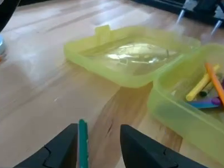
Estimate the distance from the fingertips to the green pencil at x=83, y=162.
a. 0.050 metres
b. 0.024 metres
a. 0.050 metres
